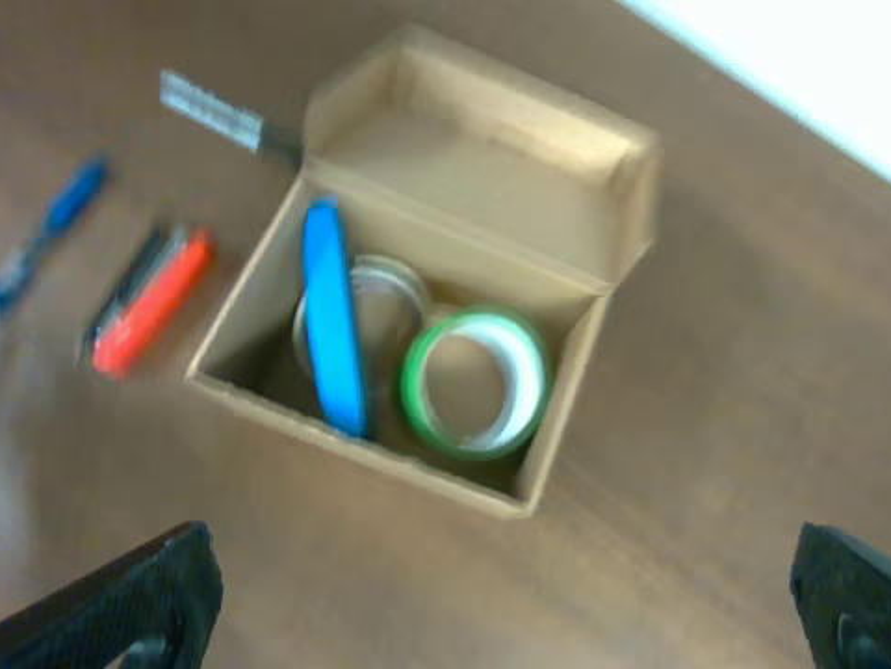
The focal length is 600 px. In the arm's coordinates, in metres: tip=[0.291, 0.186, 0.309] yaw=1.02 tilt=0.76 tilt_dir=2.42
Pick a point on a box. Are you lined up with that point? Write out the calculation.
Box: pixel (489, 177)
Going straight down, the gripper lands at: (431, 535)
Offset right in the image ≈ 0.023 m
Offset up in the image ≈ 0.224 m
Image right, in the arm's axes = (cos(yaw), sin(yaw)) = (cos(1.02), sin(1.02)) = (0.523, 0.852)
Image up, in the arm's axes = (-sin(yaw), cos(yaw)) = (-0.852, 0.523)
Move = offset right * image right + offset up * image up = 0.023 * (0.523, 0.852) + 0.224 * (-0.852, 0.523) = (-0.179, 0.137) m
Goal = tip + move = (0.291, 0.186) + (-0.179, 0.137) = (0.112, 0.323) m
Distance to move = sqrt((-0.179)^2 + 0.137^2) = 0.225 m
Lined up (within 0.02 m)? 0.225 >= 0.02, so no
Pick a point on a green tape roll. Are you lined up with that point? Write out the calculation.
Green tape roll: pixel (489, 326)
Going straight down, the gripper lands at: (431, 535)
Offset right in the image ≈ 0.027 m
Offset up in the image ≈ 0.126 m
Image right, in the arm's axes = (cos(yaw), sin(yaw)) = (cos(1.02), sin(1.02)) = (0.523, 0.852)
Image up, in the arm's axes = (-sin(yaw), cos(yaw)) = (-0.852, 0.523)
Move = offset right * image right + offset up * image up = 0.027 * (0.523, 0.852) + 0.126 * (-0.852, 0.523) = (-0.093, 0.089) m
Goal = tip + move = (0.291, 0.186) + (-0.093, 0.089) = (0.198, 0.275) m
Distance to move = sqrt((-0.093)^2 + 0.089^2) = 0.129 m
Lined up (within 0.02 m)? 0.129 >= 0.02, so no
